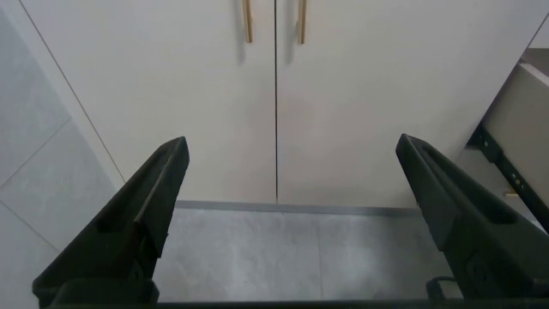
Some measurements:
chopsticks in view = no
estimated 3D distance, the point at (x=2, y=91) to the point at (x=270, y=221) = 64 cm
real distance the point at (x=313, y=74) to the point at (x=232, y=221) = 53 cm
